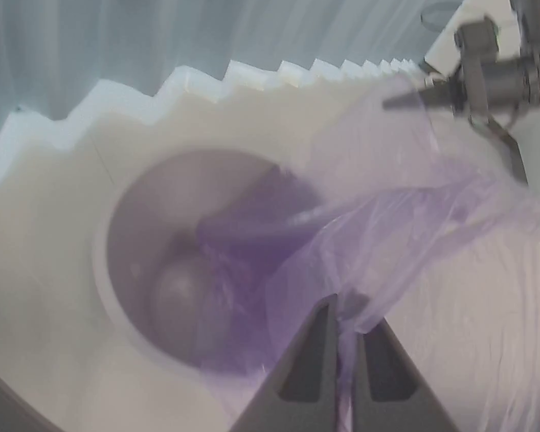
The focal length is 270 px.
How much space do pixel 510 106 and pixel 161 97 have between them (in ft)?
2.36

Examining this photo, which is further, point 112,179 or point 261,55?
point 261,55

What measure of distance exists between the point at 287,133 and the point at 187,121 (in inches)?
10.40

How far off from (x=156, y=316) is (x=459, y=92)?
0.48 metres

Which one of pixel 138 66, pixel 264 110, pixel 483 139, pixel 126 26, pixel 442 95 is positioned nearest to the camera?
pixel 442 95

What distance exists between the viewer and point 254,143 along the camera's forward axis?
678 mm

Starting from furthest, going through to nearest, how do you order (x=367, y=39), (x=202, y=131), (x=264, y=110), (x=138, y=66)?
(x=367, y=39)
(x=264, y=110)
(x=202, y=131)
(x=138, y=66)

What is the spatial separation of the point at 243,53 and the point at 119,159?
19.13 inches

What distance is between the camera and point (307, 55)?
84.9 cm

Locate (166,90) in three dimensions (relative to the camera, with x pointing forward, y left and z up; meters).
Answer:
(0.648, 0.288, 0.315)

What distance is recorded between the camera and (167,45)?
493 millimetres

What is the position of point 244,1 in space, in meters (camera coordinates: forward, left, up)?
(0.500, 0.088, 0.487)

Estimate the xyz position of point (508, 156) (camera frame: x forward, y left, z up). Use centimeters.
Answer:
(127.4, -157.5, 33.4)

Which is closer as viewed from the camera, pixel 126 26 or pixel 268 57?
pixel 126 26

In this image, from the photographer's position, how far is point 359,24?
0.84 m

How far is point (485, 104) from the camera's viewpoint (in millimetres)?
161

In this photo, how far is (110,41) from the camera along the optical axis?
457mm

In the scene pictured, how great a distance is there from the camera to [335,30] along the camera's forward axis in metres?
0.80

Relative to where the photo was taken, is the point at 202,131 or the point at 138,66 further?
the point at 202,131

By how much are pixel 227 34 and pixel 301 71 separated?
0.43 m

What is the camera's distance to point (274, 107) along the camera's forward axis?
753 millimetres

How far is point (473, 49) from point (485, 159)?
1345mm

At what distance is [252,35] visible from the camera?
674mm
